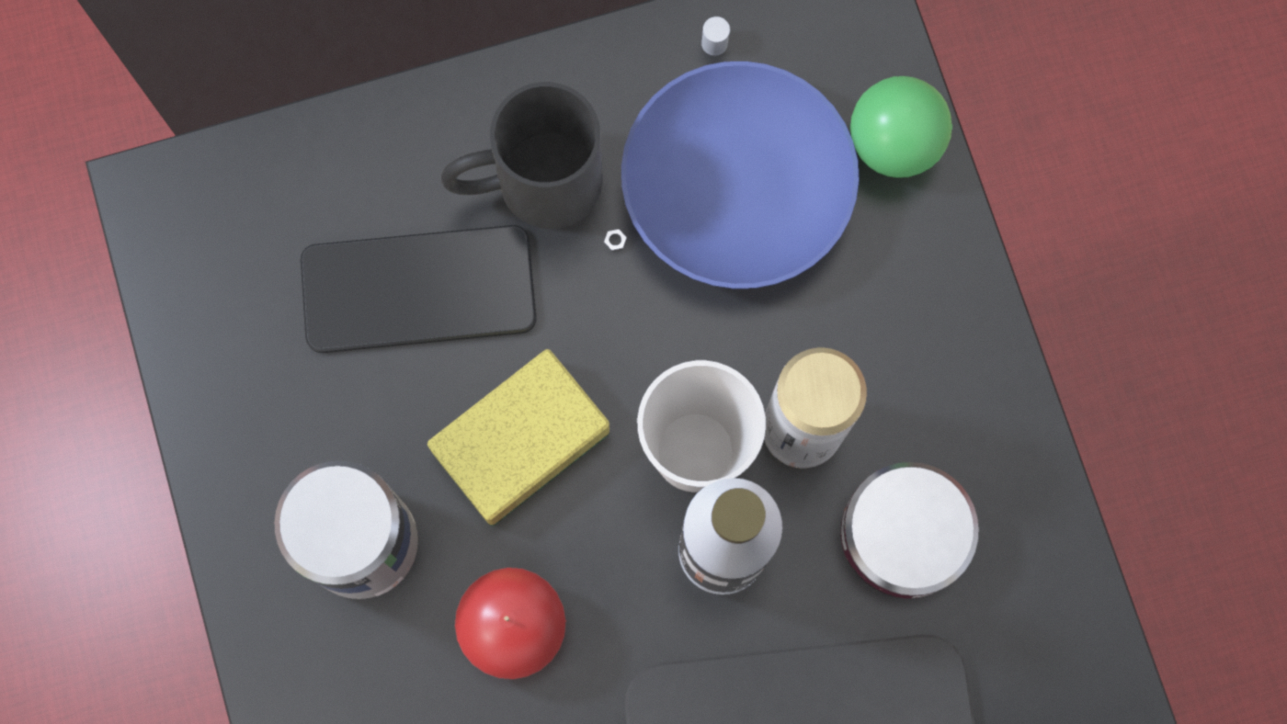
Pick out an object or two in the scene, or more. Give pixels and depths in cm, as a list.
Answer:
- phone [417,288]: 123.6 cm
- nut [618,234]: 124.9 cm

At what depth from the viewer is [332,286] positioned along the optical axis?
1236 mm

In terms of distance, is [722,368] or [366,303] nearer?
[722,368]

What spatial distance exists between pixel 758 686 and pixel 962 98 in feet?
3.08

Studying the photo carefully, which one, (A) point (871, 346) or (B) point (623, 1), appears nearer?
(A) point (871, 346)

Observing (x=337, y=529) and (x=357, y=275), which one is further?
(x=357, y=275)

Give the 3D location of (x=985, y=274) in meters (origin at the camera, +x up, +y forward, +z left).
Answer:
(0.059, 1.250, -0.231)

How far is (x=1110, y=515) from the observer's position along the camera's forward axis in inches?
72.94

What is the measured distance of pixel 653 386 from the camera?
1124 millimetres

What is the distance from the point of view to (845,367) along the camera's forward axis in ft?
3.60

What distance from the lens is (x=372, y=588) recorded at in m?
1.16

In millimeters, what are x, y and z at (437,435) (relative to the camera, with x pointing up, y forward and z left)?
(-47, 1189, 132)

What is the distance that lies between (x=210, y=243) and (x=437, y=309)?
16.1 cm

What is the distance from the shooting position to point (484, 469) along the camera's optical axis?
1.18 meters

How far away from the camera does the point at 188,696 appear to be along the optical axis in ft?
5.93

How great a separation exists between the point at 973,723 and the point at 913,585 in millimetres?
98

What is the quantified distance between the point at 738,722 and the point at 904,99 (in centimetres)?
41.5

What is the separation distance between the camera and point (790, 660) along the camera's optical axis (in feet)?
3.89
